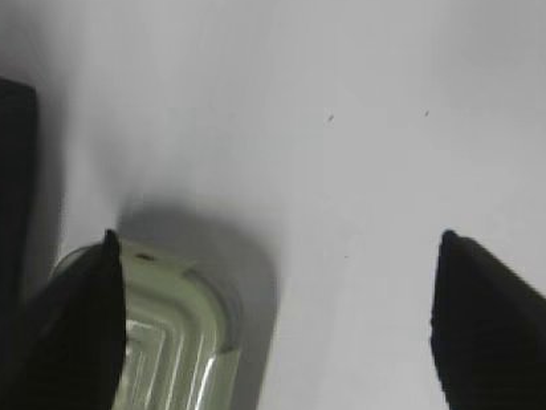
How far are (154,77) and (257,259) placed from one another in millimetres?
124

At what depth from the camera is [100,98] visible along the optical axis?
1.302 feet

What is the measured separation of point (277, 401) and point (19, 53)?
0.272m

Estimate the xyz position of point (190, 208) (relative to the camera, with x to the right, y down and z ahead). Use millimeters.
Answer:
(-47, 2, 373)

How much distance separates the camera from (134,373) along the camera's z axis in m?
0.320

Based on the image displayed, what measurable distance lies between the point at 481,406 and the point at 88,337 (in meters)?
0.060

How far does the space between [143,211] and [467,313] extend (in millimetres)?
301

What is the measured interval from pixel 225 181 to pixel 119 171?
72 millimetres

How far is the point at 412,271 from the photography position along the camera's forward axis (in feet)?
1.053

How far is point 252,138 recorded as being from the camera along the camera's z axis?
355 mm

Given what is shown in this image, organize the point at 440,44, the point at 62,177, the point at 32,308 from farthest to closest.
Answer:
the point at 62,177, the point at 440,44, the point at 32,308

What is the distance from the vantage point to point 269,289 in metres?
0.354

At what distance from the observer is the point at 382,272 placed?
12.90 inches

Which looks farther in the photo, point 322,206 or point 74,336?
point 322,206

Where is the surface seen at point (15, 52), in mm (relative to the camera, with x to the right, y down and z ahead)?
(-169, -100, 425)

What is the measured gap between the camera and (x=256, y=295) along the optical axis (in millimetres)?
357

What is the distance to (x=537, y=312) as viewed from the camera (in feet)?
0.302

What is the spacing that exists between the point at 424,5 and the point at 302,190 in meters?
0.112

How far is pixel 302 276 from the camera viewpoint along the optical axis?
1.133 ft

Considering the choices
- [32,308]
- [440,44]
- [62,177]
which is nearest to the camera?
[32,308]

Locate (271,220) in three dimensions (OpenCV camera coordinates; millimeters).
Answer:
(-1, 8, 352)

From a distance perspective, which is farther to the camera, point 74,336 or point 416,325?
point 416,325

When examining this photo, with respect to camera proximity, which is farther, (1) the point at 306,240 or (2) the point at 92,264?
(1) the point at 306,240
